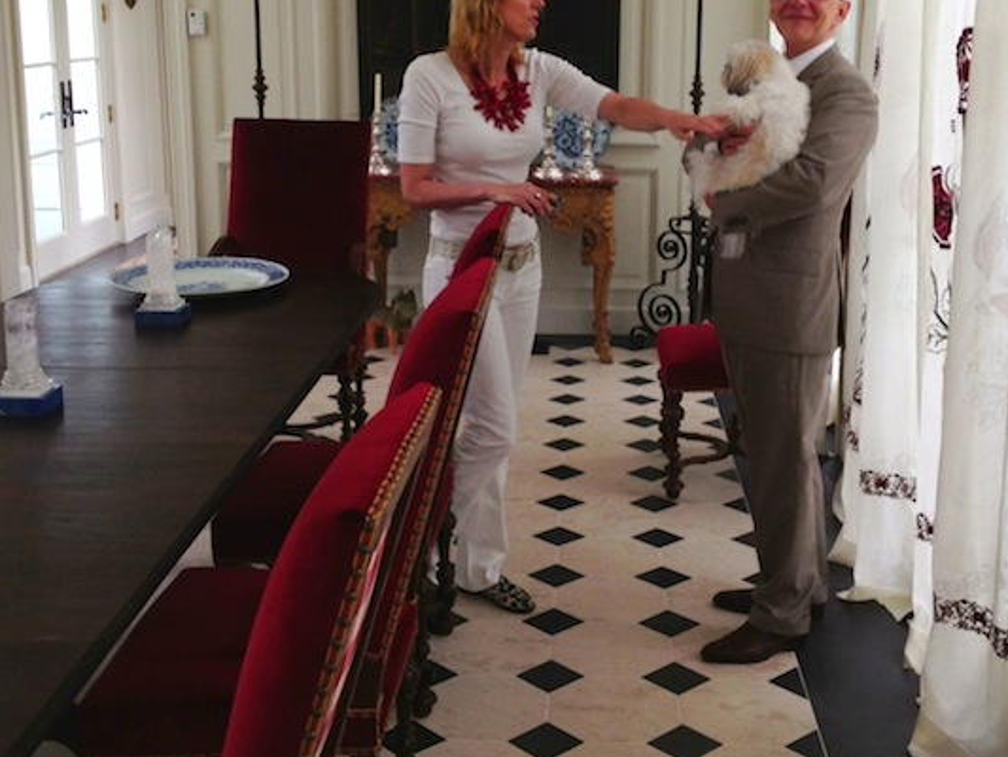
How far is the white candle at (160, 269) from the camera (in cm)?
303.3
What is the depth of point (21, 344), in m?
2.33
